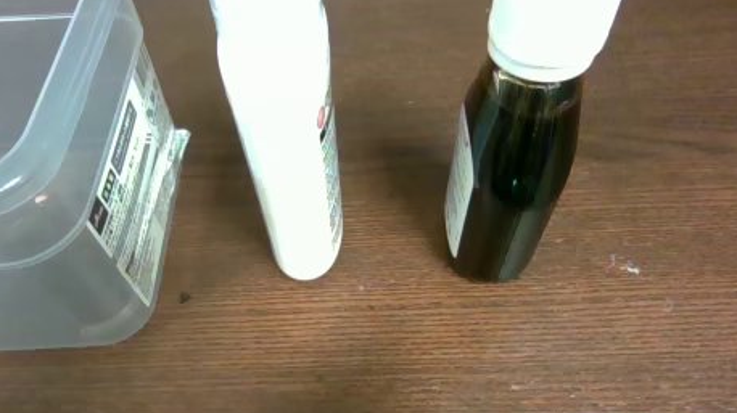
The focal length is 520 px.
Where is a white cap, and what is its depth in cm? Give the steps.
Location: (546, 28)
Edge pixels: (489, 38), (605, 38)
Size in the image = 605 - 489 = 116 px
True size ≈ 2.8 cm
Distance from the camera = focal length · true size / size in the image = 520 · 2.8 / 116 = 12.6 cm
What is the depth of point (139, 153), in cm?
18.7
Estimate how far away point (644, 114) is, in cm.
25.3
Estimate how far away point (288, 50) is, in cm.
13.1
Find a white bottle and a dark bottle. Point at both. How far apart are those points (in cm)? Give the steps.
White bottle: pixel (274, 42), depth ≈ 12.9 cm
Dark bottle: pixel (522, 106), depth ≈ 14.5 cm
Gap in the image plane ≈ 6.8 cm
Depth gap = 14.5 - 12.9 = 1.6 cm
Straight-line distance = √(gap in the image plane² + depth gap²) = √(6.8² + 1.6²) = 7.0 cm
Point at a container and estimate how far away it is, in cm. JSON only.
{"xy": [49, 158], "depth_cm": 12.6}
